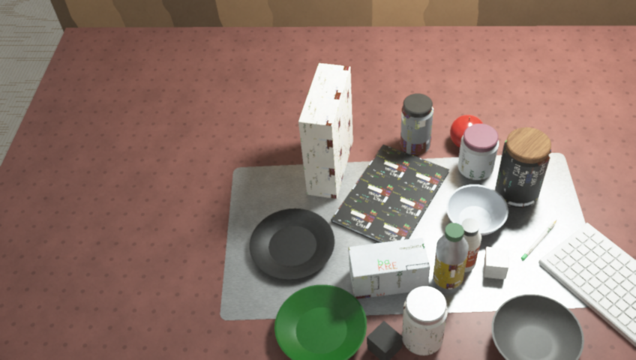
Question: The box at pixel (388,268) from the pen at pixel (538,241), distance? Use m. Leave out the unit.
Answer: 0.30

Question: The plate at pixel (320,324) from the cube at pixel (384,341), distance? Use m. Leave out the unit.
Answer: 0.13

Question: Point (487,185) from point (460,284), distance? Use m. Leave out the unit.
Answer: 0.25

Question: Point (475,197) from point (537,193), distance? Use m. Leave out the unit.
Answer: 0.11

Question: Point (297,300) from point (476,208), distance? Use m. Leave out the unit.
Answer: 0.39

